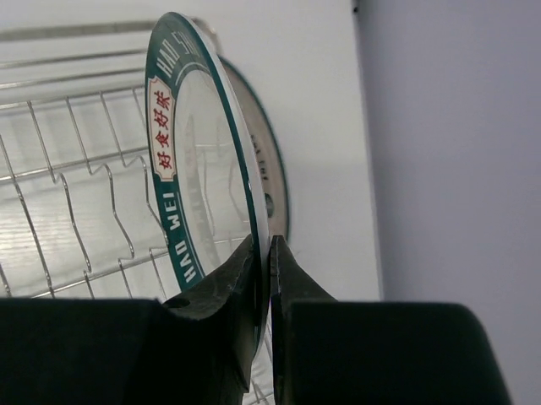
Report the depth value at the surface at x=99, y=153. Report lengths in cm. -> 33.2 cm
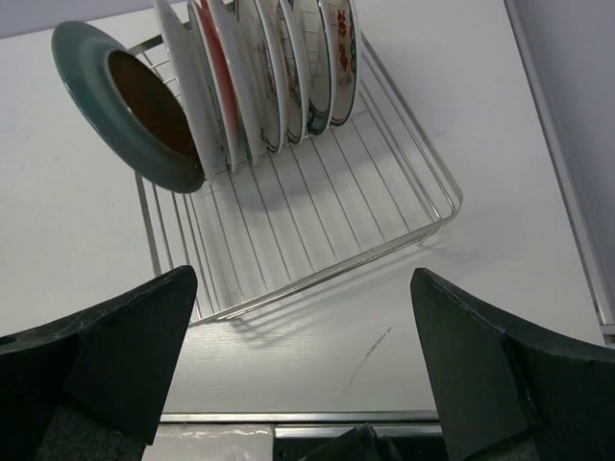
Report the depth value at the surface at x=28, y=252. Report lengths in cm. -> 55.0 cm
